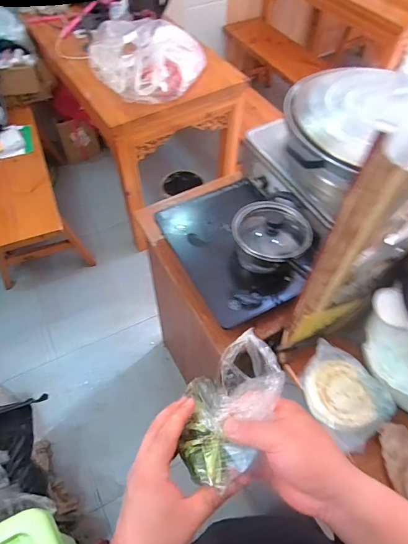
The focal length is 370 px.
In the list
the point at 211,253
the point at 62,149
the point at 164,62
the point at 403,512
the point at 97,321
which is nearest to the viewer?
the point at 403,512

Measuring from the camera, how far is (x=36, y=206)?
1425mm

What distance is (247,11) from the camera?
7.216ft

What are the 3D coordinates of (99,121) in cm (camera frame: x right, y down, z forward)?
(-36.8, -53.2, 130.3)

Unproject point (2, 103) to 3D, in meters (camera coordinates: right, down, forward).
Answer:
(-0.898, -0.749, 1.645)

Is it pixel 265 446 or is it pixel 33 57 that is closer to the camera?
pixel 265 446

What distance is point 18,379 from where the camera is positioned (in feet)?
4.746

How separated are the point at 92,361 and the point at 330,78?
1.333 meters

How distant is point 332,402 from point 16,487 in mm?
803

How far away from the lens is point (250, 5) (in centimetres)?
218.0

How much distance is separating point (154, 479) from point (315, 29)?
2.775m

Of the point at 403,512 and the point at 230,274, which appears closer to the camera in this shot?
the point at 403,512

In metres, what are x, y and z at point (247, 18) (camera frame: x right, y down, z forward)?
(0.264, -1.528, 2.229)

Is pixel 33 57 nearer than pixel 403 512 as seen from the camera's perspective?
No

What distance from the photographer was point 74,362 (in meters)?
1.554

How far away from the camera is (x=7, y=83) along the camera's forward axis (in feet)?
5.461

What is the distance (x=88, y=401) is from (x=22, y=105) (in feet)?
4.733

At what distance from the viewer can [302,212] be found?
819 millimetres

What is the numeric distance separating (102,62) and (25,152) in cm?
58.5

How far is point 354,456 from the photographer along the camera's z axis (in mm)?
640

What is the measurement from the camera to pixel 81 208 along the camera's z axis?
199.8 cm

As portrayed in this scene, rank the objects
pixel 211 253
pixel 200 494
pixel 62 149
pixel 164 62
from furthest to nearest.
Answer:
pixel 62 149 > pixel 164 62 > pixel 211 253 > pixel 200 494

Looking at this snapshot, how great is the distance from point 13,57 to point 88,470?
5.707 ft
